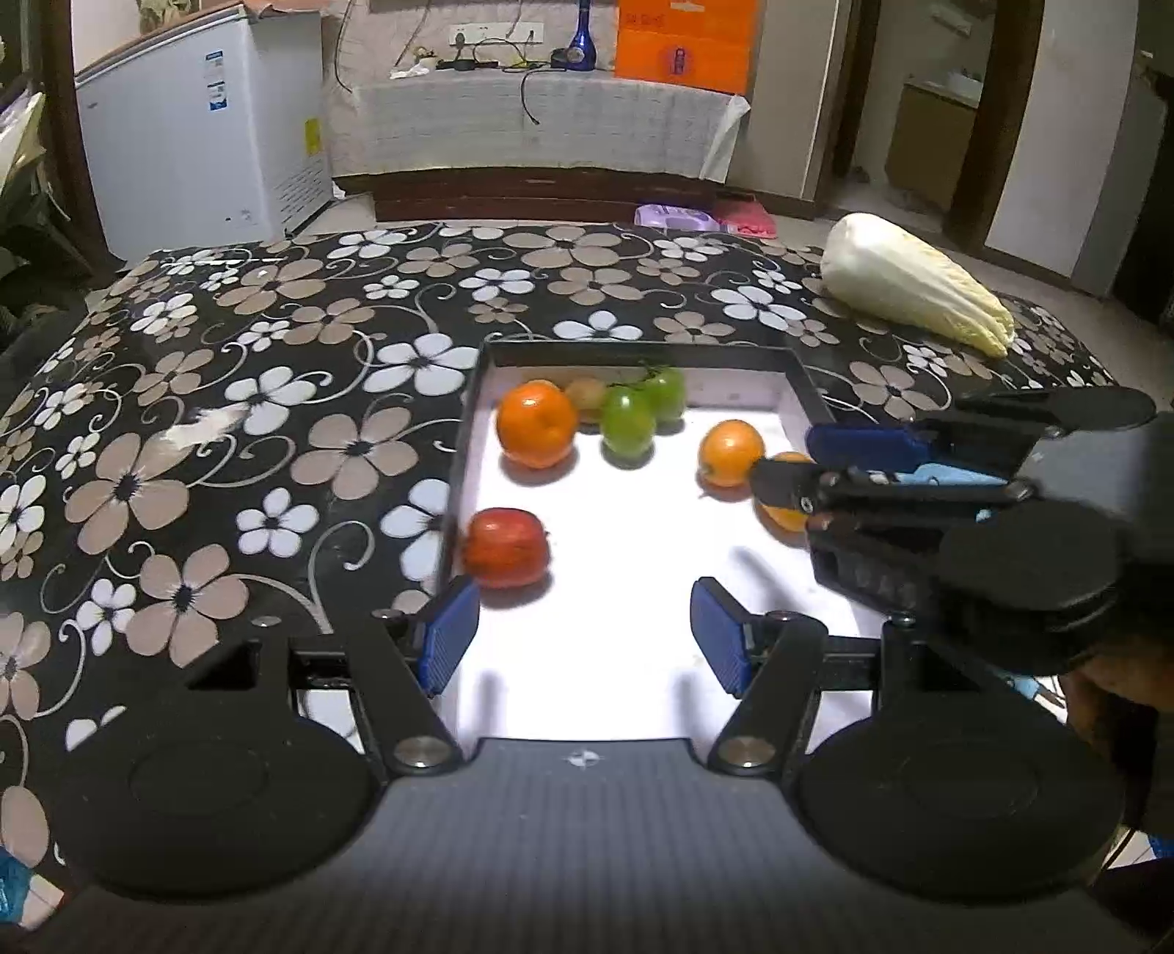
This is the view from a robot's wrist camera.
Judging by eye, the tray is 201 millimetres from the camera.
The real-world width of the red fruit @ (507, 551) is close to 33 millimetres.
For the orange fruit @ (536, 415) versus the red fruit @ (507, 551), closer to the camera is the red fruit.
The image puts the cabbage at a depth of 381 millimetres.
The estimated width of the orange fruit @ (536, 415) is 37 millimetres.
